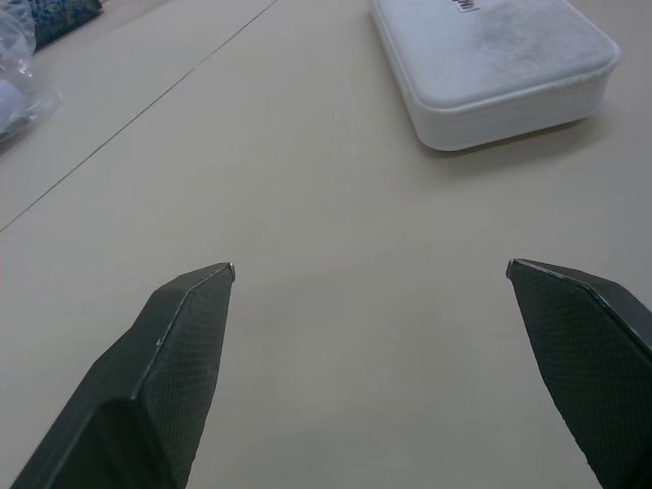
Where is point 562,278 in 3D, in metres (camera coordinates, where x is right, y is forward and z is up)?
(0.047, 0.079, -0.006)

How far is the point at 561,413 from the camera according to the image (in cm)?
8.0

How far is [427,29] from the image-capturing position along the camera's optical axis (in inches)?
7.64

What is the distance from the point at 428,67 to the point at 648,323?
145mm

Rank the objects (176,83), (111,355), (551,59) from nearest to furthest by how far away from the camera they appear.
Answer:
1. (111,355)
2. (551,59)
3. (176,83)

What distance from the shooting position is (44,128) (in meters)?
0.348

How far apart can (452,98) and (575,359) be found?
118 mm

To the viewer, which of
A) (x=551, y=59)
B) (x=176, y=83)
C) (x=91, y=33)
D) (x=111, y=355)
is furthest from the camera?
(x=91, y=33)

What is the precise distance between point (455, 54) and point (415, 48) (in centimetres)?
2.1

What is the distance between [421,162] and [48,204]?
0.824 ft

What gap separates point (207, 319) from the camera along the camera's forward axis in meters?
0.082

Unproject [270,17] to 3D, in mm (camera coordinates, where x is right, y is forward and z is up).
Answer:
(-50, 359, 206)

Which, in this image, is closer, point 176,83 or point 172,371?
point 172,371

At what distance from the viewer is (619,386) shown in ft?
0.210

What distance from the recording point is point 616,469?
6.5 centimetres

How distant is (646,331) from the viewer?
0.062 meters

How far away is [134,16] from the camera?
471mm

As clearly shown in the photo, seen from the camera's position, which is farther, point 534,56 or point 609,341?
point 534,56

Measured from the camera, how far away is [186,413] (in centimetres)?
6.8

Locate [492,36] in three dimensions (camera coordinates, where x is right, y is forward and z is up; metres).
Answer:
(0.074, 0.176, 0.093)

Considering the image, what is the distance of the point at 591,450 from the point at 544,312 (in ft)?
0.089
